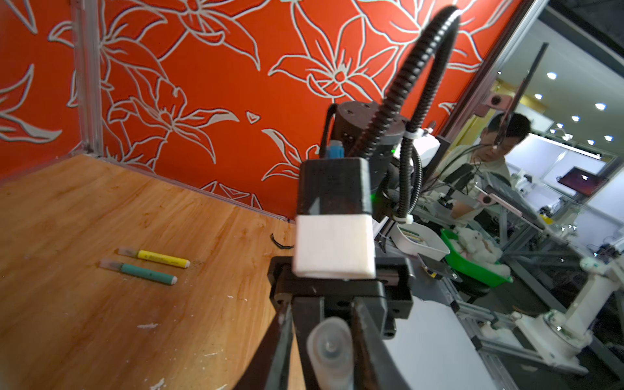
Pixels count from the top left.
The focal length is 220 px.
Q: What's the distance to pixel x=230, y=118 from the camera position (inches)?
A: 26.4 inches
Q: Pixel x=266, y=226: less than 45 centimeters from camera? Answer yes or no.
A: No
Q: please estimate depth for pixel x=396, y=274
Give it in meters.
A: 0.150 meters
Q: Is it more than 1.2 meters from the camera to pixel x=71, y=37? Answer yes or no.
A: No
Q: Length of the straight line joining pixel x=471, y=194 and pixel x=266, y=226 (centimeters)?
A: 69.4 centimeters
